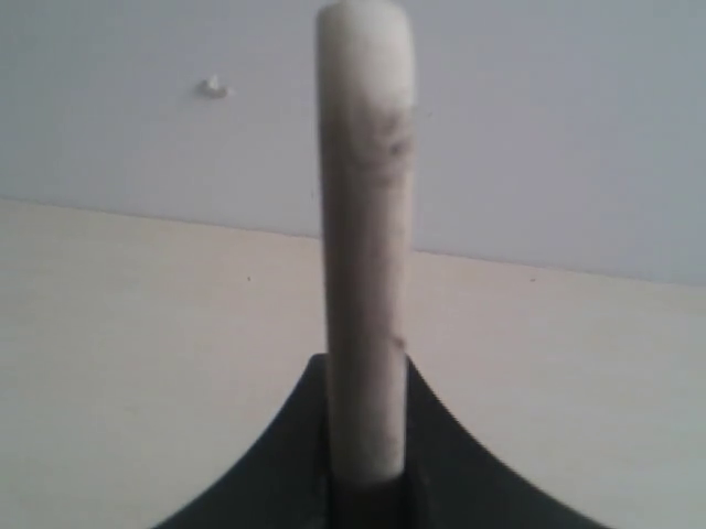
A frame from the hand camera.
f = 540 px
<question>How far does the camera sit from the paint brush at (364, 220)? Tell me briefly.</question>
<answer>6.5 cm, roughly.</answer>
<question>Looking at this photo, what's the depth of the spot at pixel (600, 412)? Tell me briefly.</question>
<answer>Estimated at 35.4 cm.</answer>
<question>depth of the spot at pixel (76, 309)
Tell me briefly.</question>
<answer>Somewhere near 38.8 cm.</answer>
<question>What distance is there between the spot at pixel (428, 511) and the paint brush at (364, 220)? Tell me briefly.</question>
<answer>Roughly 3.5 cm.</answer>
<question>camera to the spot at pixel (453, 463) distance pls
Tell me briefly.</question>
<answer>It's roughly 7.5 cm from the lens.</answer>
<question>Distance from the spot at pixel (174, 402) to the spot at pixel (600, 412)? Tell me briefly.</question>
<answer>It comes to 26.8 cm.</answer>
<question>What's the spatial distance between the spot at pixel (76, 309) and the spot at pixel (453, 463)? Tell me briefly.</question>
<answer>~37.6 cm</answer>
